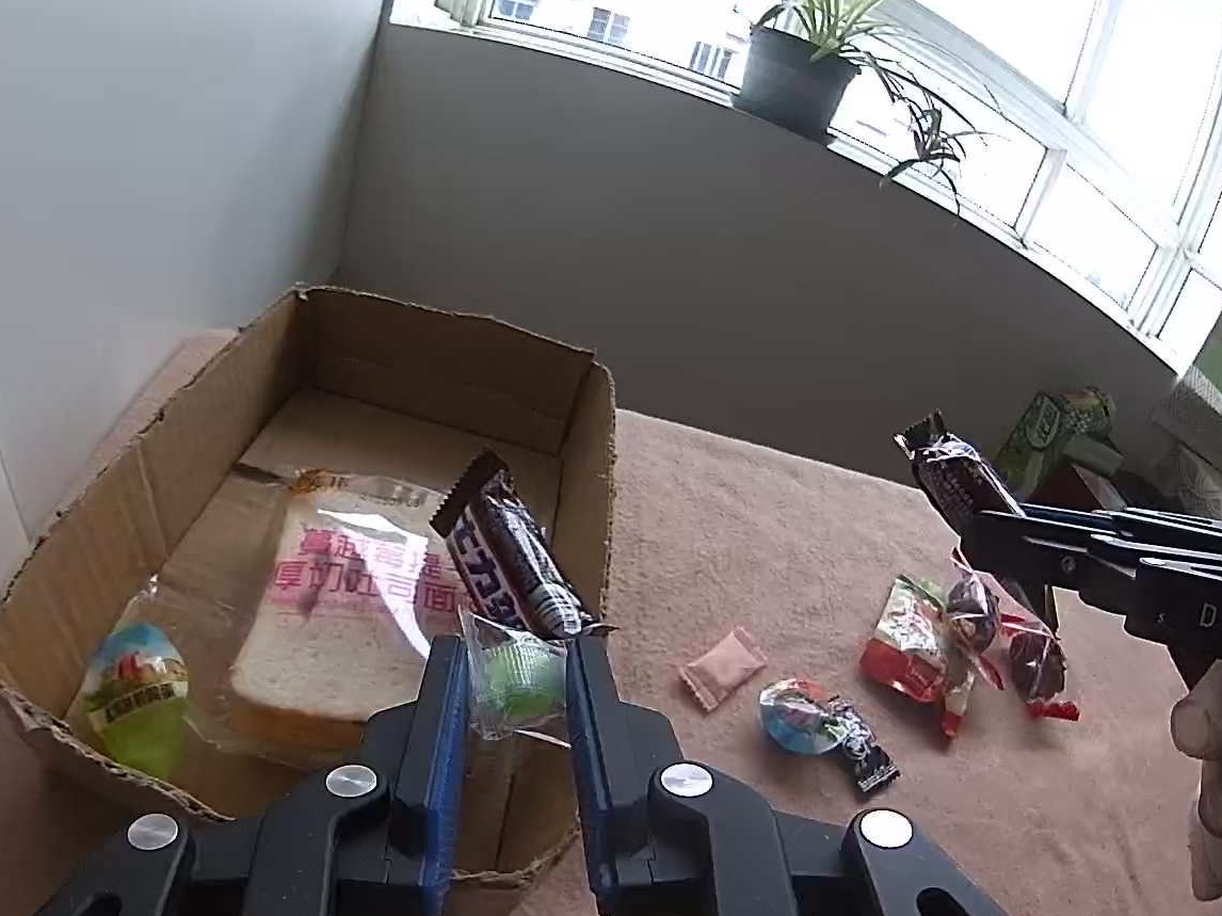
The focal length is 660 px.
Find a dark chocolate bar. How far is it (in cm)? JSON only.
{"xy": [515, 562], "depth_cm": 19.6}
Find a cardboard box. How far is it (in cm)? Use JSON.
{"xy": [360, 546], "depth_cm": 22.3}
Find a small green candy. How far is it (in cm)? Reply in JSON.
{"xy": [520, 679], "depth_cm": 11.1}
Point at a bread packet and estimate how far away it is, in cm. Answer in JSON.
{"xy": [339, 610], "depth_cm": 20.4}
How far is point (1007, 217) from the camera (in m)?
1.37
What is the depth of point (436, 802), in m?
0.07
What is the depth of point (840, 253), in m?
0.76
